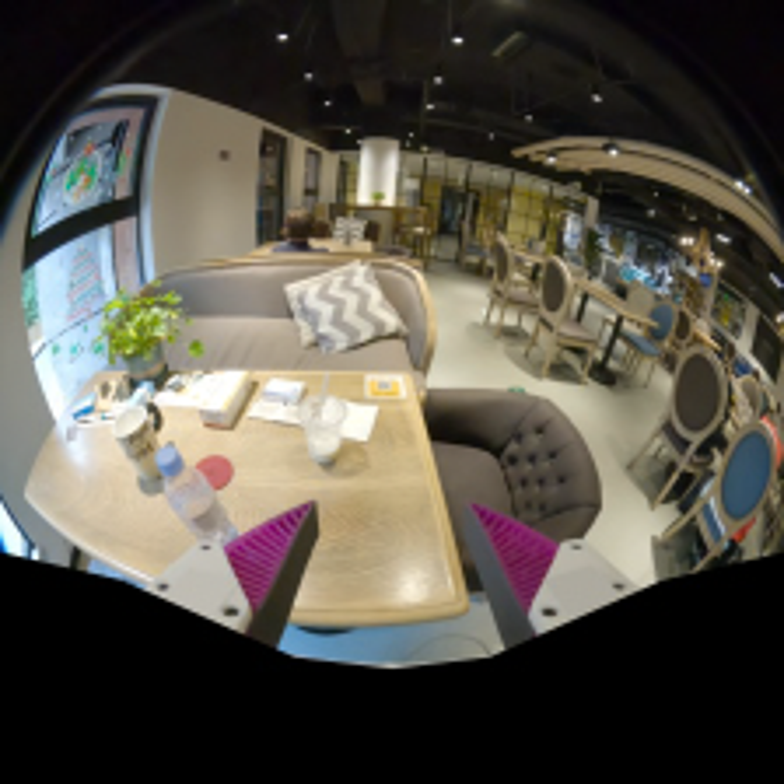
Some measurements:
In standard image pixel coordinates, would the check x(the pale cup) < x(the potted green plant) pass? No.
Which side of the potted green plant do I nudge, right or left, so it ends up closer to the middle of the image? Left.
